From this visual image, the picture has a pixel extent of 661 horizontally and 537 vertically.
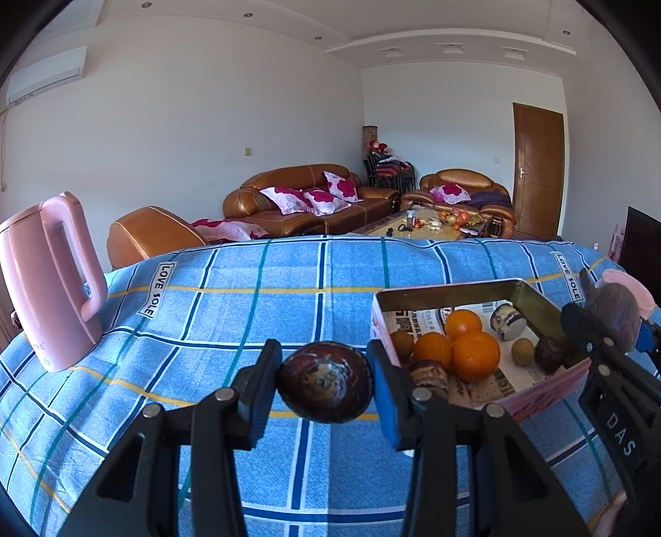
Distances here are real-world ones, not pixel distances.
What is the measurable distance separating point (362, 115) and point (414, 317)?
4587mm

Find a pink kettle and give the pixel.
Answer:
[50, 281]

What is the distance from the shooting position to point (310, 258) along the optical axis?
0.318m

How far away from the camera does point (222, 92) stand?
1859 mm

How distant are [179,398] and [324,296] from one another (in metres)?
0.191

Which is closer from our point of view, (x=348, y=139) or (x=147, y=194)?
(x=147, y=194)

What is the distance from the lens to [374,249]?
0.317 meters

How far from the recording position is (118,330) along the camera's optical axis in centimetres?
25.0

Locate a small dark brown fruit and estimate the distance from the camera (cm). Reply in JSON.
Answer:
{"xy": [324, 386], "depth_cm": 9.3}

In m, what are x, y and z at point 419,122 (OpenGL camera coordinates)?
(1.576, 2.618, -3.311)

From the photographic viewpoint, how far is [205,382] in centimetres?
20.3

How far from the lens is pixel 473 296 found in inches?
9.96

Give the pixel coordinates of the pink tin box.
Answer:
(532, 403)

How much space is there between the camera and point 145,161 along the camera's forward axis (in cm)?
154.7

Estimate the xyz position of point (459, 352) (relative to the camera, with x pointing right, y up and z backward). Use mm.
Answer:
(111, -57, -180)

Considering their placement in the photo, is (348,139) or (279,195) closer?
(279,195)

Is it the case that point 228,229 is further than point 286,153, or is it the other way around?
point 286,153

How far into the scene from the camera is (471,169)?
315.4cm

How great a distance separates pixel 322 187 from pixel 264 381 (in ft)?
9.827

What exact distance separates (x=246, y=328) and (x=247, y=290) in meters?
0.054
